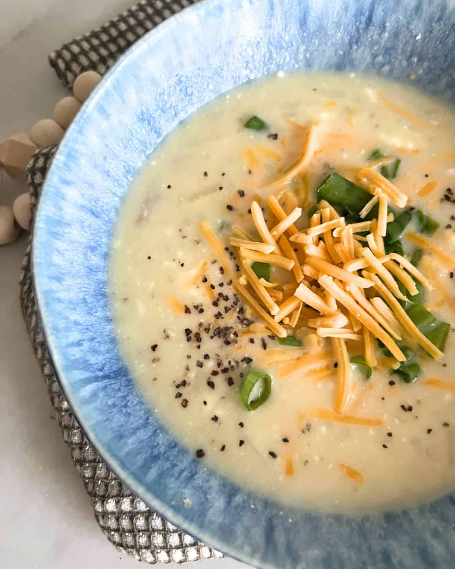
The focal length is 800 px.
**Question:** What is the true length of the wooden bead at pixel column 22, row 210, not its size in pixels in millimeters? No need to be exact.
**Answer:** Around 15 mm, longest side.

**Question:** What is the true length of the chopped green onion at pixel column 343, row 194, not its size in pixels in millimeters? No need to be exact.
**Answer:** Around 20 mm, longest side.

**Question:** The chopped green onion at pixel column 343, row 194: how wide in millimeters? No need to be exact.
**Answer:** Somewhere near 11 mm.

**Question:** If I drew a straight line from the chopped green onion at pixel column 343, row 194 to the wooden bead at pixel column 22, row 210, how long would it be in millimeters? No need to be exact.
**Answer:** It's about 137 mm.

